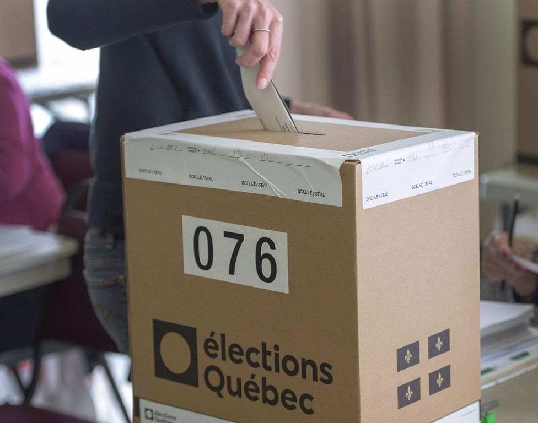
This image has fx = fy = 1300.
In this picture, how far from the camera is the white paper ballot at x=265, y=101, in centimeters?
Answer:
143.8 cm
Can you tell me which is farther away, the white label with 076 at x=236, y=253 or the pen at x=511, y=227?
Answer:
The pen
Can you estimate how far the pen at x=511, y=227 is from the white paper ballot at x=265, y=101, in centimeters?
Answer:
61.5 cm
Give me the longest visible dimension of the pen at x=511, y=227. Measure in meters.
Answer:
0.140 m
